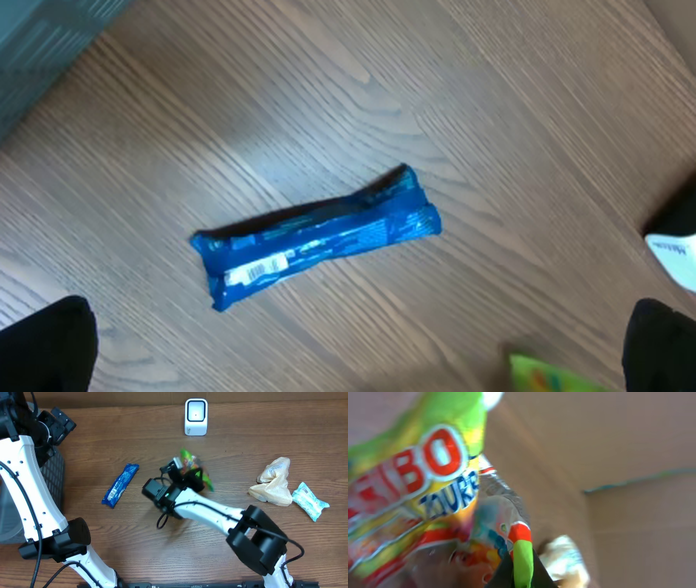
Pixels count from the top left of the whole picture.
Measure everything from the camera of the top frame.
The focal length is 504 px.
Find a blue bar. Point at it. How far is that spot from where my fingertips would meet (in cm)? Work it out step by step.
Where the fingertips would meet: at (349, 326), depth: about 9.5 cm
Blue bar: at (316, 237), depth: about 38.8 cm
Ahead = object depth - fingertip depth = 38.8 - 9.5 = 29.3 cm
Right of the fingertips: about -2.8 cm
Down from the fingertips: about 3.5 cm
Distance = sqrt(ahead^2 + right^2 + down^2) = sqrt(29.3^2 + (-2.8)^2 + 3.5^2) = 29.6 cm
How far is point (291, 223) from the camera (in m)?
0.400
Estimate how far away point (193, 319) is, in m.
0.401
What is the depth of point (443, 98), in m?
0.442
